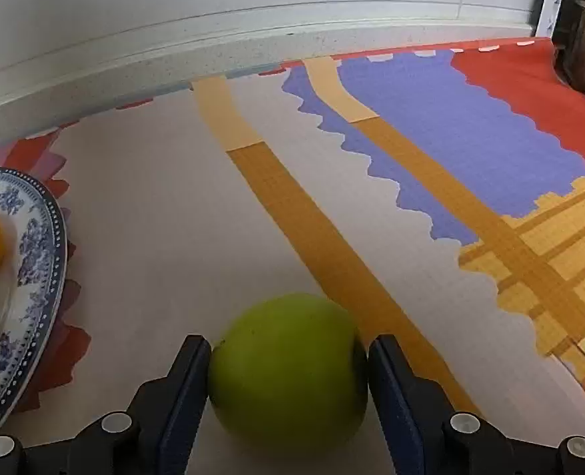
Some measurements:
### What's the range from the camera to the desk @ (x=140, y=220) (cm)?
The desk @ (x=140, y=220) sits about 19.7 centimeters away.

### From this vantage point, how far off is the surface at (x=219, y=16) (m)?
Somewhere near 0.262 meters.

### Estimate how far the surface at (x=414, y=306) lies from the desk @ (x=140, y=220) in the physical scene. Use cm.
Somewhere around 13.7 centimeters.

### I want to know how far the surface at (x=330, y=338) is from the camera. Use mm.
Around 102 millimeters.

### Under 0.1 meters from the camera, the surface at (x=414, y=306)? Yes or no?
No.

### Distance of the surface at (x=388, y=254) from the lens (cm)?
Close to 18.5 centimeters.

